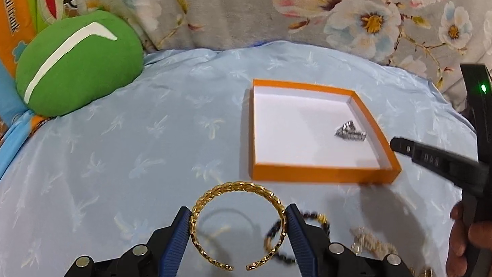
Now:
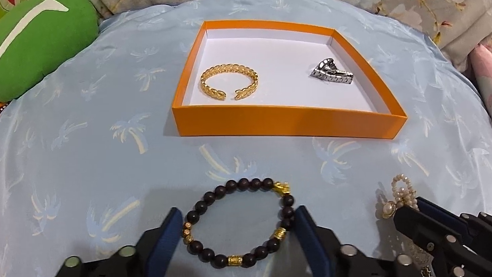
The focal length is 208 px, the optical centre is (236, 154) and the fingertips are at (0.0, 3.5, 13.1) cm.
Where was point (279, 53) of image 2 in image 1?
[312, 113]
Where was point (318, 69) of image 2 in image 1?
[342, 130]
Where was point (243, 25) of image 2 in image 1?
[284, 85]
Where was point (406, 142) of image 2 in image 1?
[401, 185]
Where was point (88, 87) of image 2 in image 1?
[152, 125]
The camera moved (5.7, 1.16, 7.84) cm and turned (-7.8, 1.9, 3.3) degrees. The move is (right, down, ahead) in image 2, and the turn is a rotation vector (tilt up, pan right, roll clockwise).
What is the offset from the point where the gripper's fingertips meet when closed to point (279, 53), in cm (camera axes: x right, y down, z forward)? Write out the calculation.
Same point in image 1: (312, 113)
Lens distortion: too large to triangulate
Depth ~ 25.3 cm
Right of the camera ~ 5.8 cm
Down from the camera ~ -13.7 cm
Offset = (right, down, depth) - fingertips = (5.8, -13.7, 25.3) - (0.0, 3.5, 13.1) = (5.8, -17.2, 12.2) cm
Between the fingers? no
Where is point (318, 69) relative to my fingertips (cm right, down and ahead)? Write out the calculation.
Same point in image 1: (342, 130)
Lens distortion: too large to triangulate
Depth ~ 21.3 cm
Right of the camera ~ 9.6 cm
Down from the camera ~ -9.9 cm
Offset = (right, down, depth) - fingertips = (9.6, -9.9, 21.3) - (0.0, 3.5, 13.1) = (9.6, -13.4, 8.2) cm
Between the fingers? no
